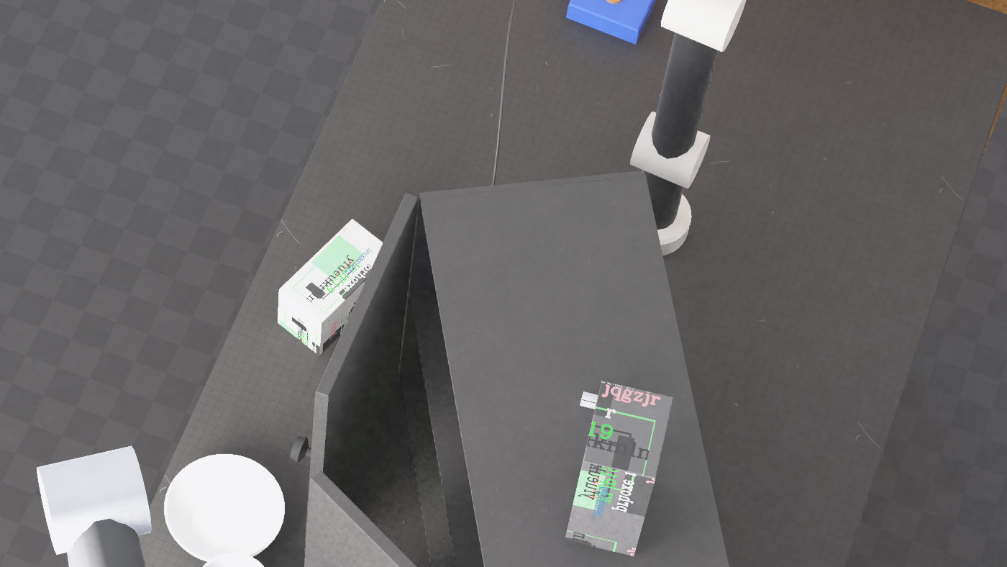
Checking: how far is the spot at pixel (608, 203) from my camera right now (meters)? 3.35 meters
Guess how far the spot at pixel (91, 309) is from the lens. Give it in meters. 4.67 meters
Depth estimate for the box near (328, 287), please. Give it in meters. 3.64 meters
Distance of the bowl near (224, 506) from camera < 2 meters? nope
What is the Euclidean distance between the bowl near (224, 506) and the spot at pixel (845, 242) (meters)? 0.79 meters
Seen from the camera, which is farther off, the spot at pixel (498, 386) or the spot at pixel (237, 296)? the spot at pixel (237, 296)
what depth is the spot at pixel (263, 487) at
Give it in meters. 3.58 meters
